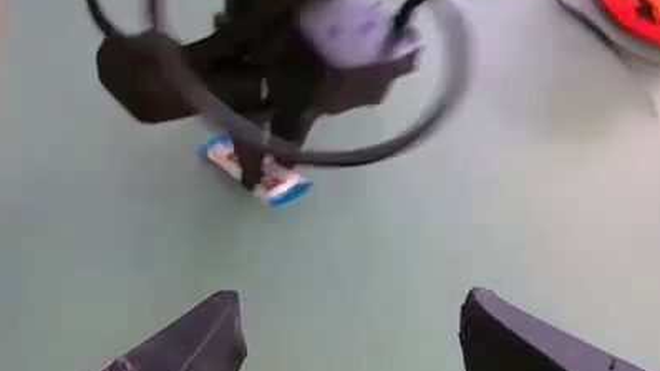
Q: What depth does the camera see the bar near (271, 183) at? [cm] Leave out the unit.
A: 36.1
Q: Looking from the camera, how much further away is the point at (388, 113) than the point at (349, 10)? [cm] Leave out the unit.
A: 18.8
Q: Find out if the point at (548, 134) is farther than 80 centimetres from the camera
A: nope
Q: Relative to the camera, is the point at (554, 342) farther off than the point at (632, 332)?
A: nope
